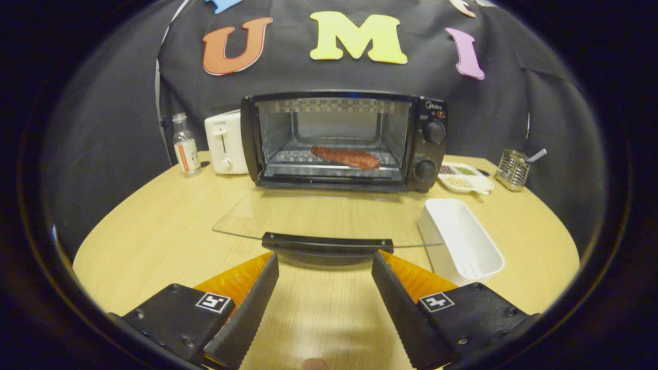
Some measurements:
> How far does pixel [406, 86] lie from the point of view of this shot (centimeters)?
From the viewpoint of this photo, pixel [406, 86] is 53.4 cm away.
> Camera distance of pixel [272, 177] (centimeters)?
Pixel [272, 177] lies at roughly 33.3 cm from the camera.
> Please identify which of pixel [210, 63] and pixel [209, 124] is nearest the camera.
Of pixel [210, 63] and pixel [209, 124], nearest the camera position is pixel [209, 124].
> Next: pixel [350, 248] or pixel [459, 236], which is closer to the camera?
Comparing how far pixel [350, 248] and pixel [459, 236] are from the camera, the nearer is pixel [350, 248].
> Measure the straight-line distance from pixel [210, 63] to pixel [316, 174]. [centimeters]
distance from pixel [210, 63] to pixel [316, 174] is roughly 70.0 cm
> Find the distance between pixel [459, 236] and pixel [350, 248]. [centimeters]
Pixel [350, 248] lies at a distance from pixel [459, 236] of about 17.6 cm.
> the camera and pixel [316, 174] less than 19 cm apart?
no
